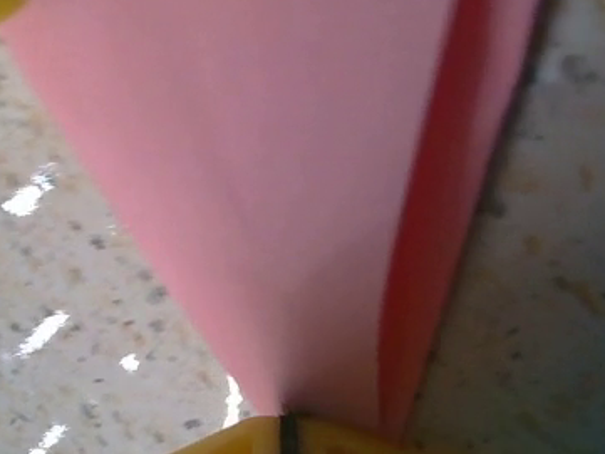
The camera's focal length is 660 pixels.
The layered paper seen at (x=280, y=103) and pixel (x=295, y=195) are 11 mm apart.
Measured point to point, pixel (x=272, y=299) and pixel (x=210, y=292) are 12 mm apart.
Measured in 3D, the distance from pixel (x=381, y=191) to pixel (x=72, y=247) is 62 mm.
